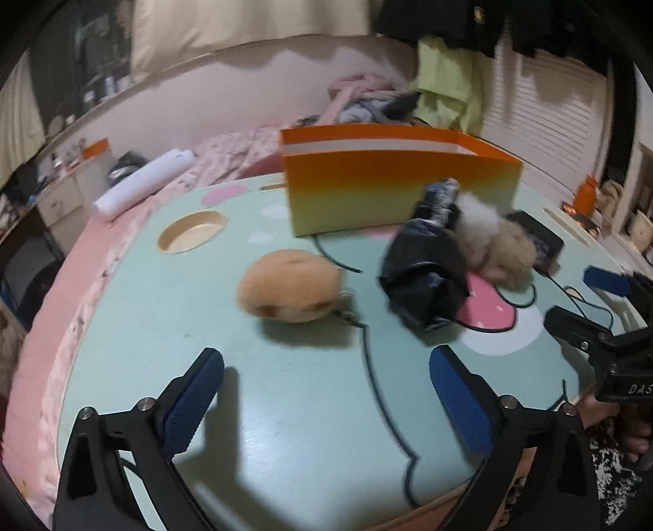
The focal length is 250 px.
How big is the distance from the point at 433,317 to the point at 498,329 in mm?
53

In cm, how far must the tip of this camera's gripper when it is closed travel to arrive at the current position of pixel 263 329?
3.6

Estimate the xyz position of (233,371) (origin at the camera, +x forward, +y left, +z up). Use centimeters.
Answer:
(11.6, 4.7, -4.7)

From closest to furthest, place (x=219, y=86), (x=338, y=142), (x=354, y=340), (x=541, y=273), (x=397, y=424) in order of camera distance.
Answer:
(x=397, y=424), (x=354, y=340), (x=541, y=273), (x=338, y=142), (x=219, y=86)

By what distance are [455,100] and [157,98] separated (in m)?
1.443

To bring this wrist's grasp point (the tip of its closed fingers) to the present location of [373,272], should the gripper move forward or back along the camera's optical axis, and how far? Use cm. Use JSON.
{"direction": "forward", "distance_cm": 3.3}

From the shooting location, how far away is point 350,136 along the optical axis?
9.85 inches

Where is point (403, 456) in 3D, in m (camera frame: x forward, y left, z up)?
(0.082, -0.032, -0.073)

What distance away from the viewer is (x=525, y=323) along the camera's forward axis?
0.400 ft

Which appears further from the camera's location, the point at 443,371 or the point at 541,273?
the point at 541,273

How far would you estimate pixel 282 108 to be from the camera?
1.106 meters

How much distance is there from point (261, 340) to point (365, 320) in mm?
58

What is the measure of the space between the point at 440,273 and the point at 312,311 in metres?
0.062

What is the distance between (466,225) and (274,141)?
3.273 feet

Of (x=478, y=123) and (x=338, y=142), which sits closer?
(x=338, y=142)

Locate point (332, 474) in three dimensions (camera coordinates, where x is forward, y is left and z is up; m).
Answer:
(0.079, -0.002, -0.078)

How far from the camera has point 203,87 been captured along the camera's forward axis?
2.959ft

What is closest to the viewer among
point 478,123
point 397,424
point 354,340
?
point 397,424

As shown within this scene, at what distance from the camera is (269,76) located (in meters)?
0.969

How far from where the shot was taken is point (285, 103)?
43.01 inches

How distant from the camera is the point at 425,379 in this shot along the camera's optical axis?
0.107 metres

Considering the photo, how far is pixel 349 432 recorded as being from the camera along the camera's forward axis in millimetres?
92

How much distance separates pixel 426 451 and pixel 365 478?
2.8 cm

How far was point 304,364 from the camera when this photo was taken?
0.118m

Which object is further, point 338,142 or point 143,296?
point 338,142

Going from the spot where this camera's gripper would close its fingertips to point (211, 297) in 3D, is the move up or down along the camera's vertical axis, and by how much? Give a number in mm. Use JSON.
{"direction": "up", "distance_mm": 22}

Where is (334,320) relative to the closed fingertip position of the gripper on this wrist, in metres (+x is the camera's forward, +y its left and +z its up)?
(0.006, -0.004, 0.012)
